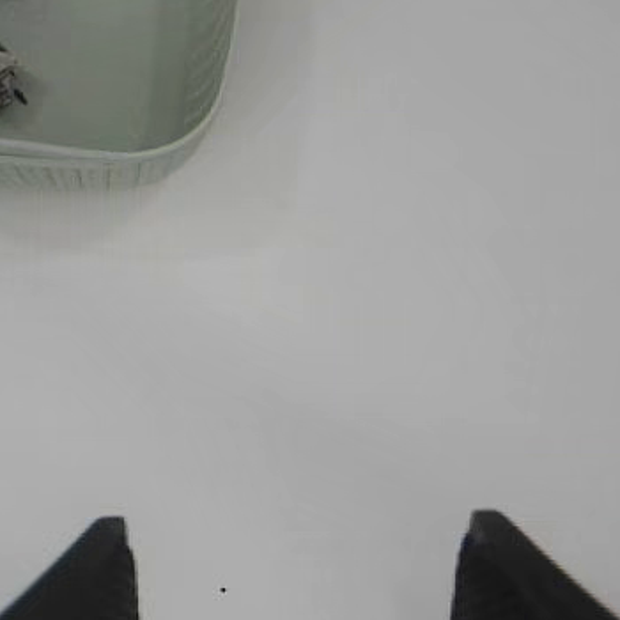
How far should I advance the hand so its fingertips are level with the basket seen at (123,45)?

32.3 cm

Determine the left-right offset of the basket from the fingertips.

Left 7.1 cm

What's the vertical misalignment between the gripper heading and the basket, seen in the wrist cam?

Up 3.7 cm

